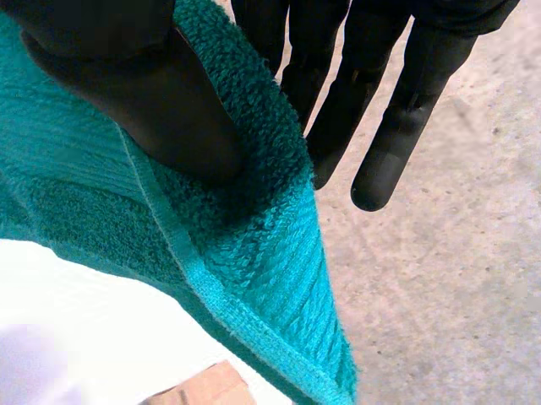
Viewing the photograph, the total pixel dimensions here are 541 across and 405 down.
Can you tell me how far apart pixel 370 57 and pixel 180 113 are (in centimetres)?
8.6

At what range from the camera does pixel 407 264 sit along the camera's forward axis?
0.640 metres

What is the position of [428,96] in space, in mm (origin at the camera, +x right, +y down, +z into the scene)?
(56, -36, 115)

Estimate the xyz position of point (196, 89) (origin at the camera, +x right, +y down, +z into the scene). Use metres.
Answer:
(-0.014, -0.021, 0.064)

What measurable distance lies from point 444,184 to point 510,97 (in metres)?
0.178

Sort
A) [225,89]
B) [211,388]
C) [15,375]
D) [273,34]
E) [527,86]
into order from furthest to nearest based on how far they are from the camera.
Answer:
[527,86], [211,388], [15,375], [273,34], [225,89]

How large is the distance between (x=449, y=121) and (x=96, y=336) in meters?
0.646

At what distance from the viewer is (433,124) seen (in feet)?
1.972

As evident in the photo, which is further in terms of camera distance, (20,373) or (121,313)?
(121,313)

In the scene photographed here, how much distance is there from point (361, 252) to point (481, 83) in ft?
1.216

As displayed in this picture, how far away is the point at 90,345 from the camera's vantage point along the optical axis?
1.281 ft

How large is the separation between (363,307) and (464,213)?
262mm

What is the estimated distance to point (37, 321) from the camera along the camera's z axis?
1.168 feet

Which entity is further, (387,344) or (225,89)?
(387,344)

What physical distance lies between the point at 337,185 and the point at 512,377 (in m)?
0.477

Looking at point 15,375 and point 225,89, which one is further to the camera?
point 15,375

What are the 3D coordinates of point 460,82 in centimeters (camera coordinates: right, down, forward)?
(34.0, -20.8, 58.2)

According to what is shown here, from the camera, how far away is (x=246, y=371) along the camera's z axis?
2.033 ft

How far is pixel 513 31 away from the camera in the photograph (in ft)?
1.814

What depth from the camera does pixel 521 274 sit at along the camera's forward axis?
1.924 ft

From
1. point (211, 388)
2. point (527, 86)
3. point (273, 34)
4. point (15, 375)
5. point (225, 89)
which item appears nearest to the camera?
point (225, 89)

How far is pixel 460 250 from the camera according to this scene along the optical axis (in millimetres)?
610

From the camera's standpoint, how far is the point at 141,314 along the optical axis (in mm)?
480
